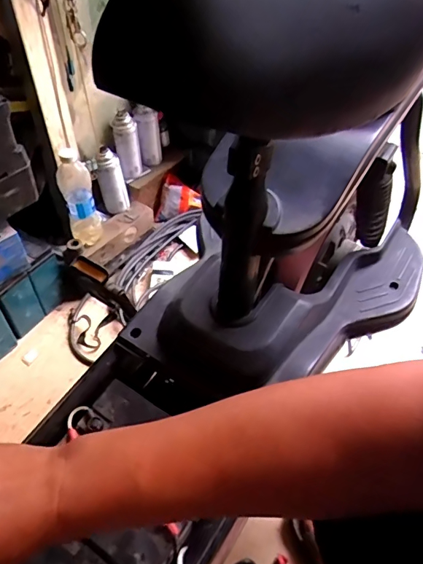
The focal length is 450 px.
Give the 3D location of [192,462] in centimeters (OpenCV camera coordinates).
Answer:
(-1.2, 11.1, 27.4)

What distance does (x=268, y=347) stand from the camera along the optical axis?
54.5 centimetres

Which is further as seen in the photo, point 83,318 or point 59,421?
point 83,318

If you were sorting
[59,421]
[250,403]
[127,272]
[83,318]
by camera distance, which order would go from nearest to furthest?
[250,403] < [59,421] < [83,318] < [127,272]

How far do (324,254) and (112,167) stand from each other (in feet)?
1.80

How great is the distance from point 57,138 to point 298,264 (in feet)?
1.88

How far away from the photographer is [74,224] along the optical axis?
1.02 m

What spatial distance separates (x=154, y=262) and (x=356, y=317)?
0.61 meters

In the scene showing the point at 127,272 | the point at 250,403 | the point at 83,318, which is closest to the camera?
the point at 250,403

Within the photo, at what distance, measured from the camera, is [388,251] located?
0.72 metres

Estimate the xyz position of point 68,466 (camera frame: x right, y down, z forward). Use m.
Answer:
(-0.091, 0.118, 0.285)

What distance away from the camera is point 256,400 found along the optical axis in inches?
11.50

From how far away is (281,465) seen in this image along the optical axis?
266 millimetres

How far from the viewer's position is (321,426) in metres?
0.27

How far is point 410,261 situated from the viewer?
2.333 feet

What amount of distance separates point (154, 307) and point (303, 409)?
362mm

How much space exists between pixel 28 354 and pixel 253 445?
81.9cm

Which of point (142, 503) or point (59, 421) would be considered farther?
point (59, 421)

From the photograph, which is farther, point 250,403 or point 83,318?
point 83,318

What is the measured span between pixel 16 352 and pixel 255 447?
0.84 metres

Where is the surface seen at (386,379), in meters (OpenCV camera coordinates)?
(0.108, 0.060, 0.277)

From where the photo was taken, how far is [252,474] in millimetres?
268

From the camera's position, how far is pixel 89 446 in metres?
0.29
